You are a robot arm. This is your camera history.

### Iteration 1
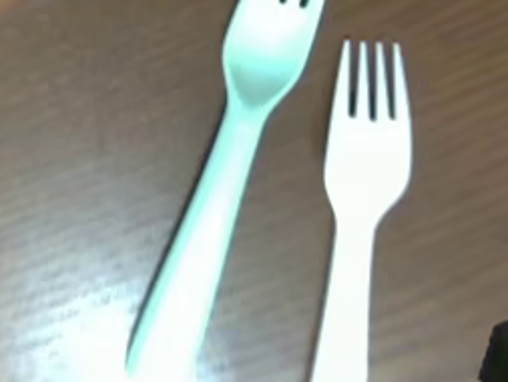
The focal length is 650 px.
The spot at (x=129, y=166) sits 20.3 cm from the camera.
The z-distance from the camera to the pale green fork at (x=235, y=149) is 20.5 cm.
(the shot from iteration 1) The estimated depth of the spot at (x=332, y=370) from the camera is 23.0 cm.

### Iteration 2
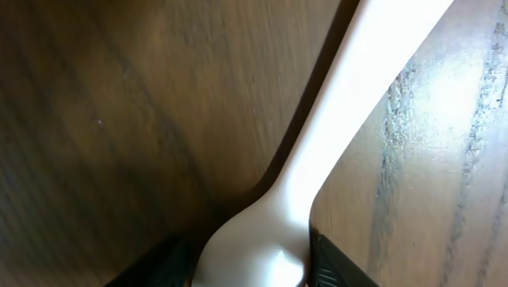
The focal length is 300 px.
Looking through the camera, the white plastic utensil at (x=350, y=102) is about 7.6 cm away.
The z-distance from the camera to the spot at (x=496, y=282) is 9.9 cm.
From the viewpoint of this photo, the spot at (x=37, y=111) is 8.0 cm away.
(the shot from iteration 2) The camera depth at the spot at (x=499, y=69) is 7.6 cm.

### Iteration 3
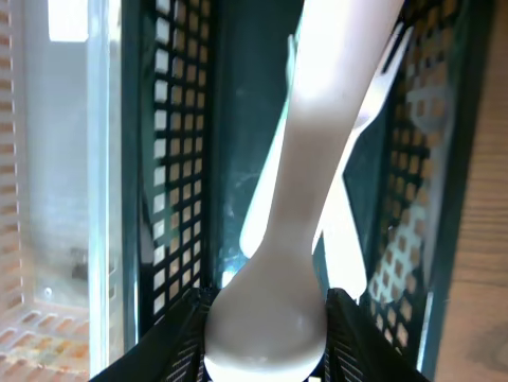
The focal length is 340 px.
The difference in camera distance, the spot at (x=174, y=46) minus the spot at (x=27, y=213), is -8.3 cm.

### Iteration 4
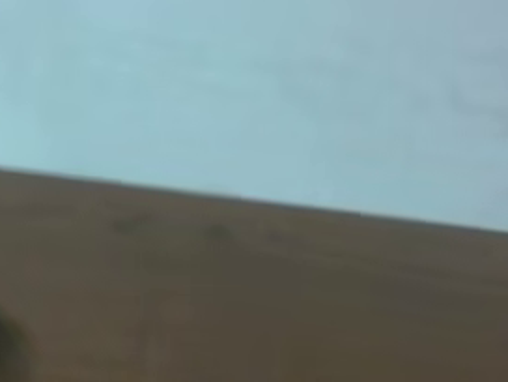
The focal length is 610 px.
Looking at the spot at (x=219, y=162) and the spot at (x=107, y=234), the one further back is the spot at (x=219, y=162).
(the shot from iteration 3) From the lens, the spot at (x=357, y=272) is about 20.5 cm away.
